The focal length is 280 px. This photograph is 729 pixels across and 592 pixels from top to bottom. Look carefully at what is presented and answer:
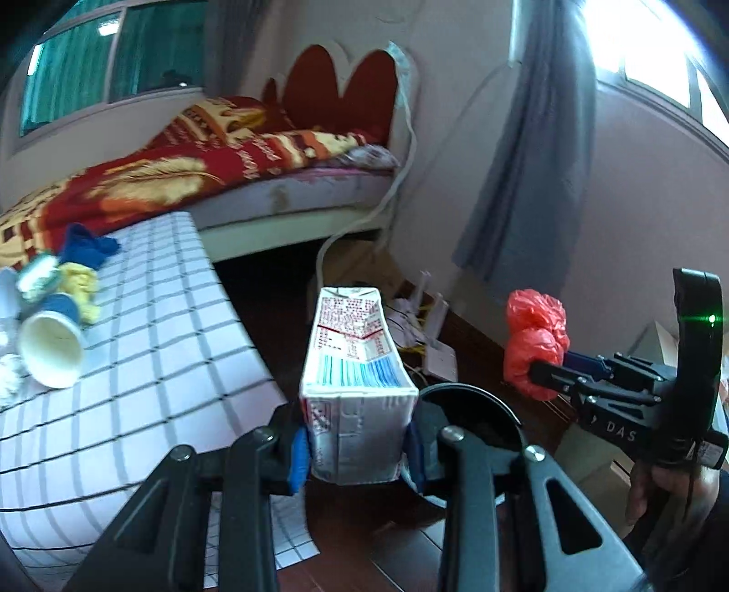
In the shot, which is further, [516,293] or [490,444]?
[490,444]

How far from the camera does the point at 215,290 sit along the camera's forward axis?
0.271 m

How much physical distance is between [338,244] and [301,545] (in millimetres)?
949

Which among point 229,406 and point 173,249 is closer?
point 229,406

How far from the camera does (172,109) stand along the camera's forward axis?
3.957ft

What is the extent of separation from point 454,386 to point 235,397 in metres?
0.398

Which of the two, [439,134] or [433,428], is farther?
[439,134]

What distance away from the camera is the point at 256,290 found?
102.2cm

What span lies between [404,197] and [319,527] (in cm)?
103.1

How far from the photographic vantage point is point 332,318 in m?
0.134

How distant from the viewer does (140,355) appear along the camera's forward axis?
0.186m

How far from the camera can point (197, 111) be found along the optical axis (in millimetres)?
1068

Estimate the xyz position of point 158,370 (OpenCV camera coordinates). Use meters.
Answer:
(-0.160, 0.049, 0.179)

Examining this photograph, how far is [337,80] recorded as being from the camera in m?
0.922

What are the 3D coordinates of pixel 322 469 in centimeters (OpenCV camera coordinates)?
(-1.3, 6.1, 9.3)

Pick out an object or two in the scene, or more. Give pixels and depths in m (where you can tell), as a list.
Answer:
- dark blue cloth (87,244)
- white checked tablecloth (150,346): 0.196 m
- yellow crumpled wad (82,282)
- white milk carton (353,354): 0.108 m
- blue paper cup (50,346)

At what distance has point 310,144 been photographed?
67.5 centimetres

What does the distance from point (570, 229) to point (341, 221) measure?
672mm
